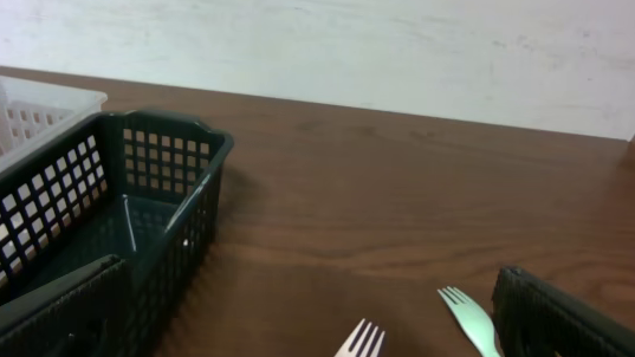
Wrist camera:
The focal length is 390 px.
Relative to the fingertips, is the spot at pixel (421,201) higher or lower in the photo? Higher.
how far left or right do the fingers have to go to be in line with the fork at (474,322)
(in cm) 12.3 centimeters right.
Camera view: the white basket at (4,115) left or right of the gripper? Left.
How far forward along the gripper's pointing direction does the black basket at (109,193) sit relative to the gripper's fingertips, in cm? 23.3 centimeters.
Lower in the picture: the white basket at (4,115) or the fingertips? The fingertips.
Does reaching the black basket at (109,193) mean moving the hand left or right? Left.
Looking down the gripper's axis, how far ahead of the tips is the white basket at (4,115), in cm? 26.3 centimeters.
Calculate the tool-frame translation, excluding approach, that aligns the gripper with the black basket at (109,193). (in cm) 18.8 centimeters left, 11.2 centimeters down.
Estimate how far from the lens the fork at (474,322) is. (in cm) 28.7 centimeters.
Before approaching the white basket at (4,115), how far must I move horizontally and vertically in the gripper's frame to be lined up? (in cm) 28.8 centimeters left, 4.6 centimeters down.
